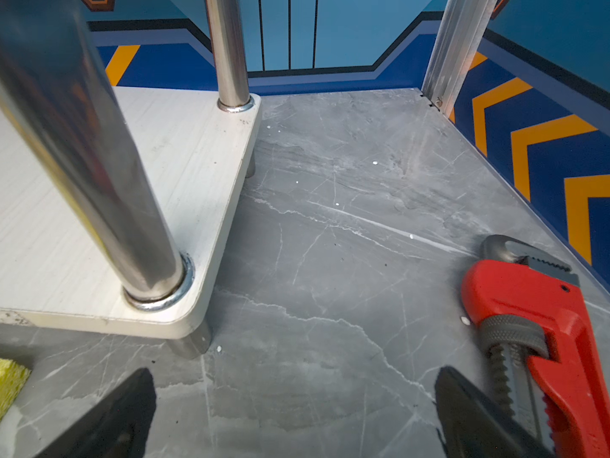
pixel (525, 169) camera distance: 33 centimeters
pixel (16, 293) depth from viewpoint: 13 centimeters
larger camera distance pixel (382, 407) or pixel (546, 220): Pixel (546, 220)
